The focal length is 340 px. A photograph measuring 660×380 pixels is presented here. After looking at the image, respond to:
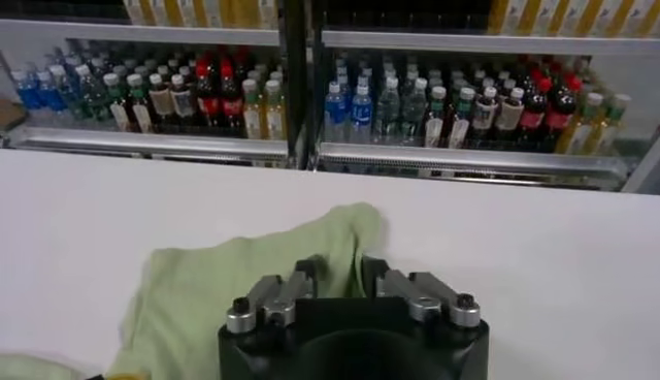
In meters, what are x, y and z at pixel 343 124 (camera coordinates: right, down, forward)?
(0.031, -0.211, 1.043)

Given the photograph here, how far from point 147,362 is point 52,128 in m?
1.278

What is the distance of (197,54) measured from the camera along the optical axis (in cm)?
116.9

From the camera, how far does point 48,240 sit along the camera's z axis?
0.255m

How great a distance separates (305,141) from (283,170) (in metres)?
0.754

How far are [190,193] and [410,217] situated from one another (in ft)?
0.621

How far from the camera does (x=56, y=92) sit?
1061 millimetres

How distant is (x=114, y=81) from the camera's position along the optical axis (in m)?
1.037

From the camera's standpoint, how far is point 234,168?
323 mm

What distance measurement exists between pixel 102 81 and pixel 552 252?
126.0 centimetres

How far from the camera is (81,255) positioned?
0.245 meters

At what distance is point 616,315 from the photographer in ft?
0.717

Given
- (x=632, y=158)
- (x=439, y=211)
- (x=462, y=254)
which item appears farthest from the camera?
(x=632, y=158)

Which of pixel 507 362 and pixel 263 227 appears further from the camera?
pixel 263 227

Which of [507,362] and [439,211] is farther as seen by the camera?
[439,211]

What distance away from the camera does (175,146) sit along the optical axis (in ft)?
3.394

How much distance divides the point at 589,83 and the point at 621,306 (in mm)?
1031

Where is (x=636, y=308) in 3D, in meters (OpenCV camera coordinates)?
(0.199, 0.075, 0.223)

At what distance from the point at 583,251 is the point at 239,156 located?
0.925m

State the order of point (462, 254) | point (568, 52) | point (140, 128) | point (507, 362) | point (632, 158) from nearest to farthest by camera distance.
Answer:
point (507, 362), point (462, 254), point (568, 52), point (632, 158), point (140, 128)

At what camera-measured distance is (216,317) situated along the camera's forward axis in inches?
8.33

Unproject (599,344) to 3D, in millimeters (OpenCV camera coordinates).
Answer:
(160, 90, 204)

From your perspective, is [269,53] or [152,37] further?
[269,53]
